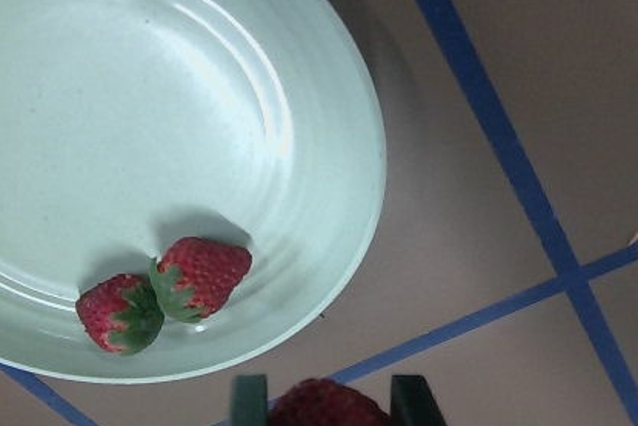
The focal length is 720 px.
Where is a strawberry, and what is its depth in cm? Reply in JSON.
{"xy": [199, 271], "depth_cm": 26.4}
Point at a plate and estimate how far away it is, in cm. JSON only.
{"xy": [56, 71], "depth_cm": 23.5}
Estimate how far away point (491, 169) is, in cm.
26.8
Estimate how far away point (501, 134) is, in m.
0.26
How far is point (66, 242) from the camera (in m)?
0.28
